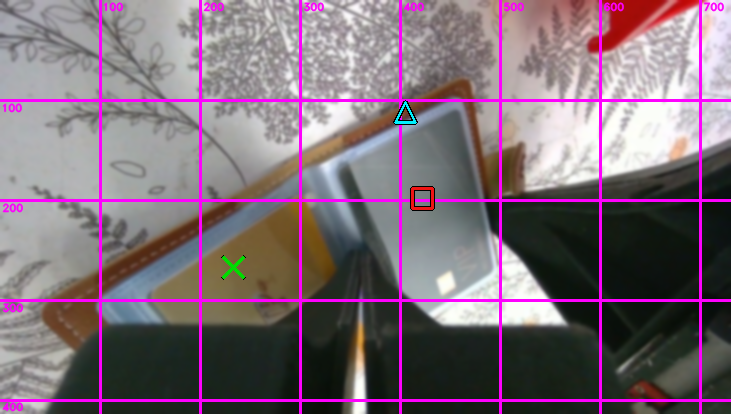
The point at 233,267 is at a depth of 11.9 cm.
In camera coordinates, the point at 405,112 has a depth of 14.1 cm.
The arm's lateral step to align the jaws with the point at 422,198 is 2.4 cm to the right.
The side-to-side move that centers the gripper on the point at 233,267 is 4.1 cm to the left.
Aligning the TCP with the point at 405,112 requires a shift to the right.
